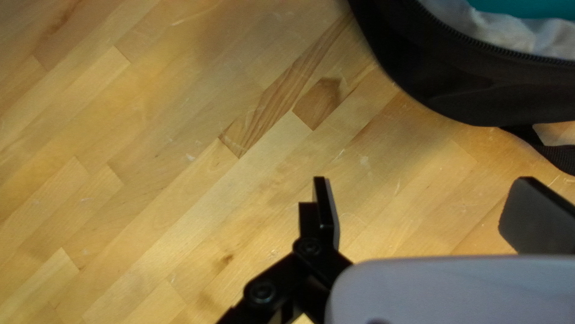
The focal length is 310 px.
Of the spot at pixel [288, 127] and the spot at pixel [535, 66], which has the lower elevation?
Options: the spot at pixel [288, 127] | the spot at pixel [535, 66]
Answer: the spot at pixel [288, 127]
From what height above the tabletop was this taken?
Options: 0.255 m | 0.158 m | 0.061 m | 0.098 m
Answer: 0.255 m
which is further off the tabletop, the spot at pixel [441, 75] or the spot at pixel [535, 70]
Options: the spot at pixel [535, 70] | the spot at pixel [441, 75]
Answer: the spot at pixel [535, 70]
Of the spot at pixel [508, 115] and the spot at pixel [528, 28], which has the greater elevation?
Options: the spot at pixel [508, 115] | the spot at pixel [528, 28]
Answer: the spot at pixel [528, 28]
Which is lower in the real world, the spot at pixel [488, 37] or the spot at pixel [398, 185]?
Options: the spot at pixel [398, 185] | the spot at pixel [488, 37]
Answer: the spot at pixel [398, 185]
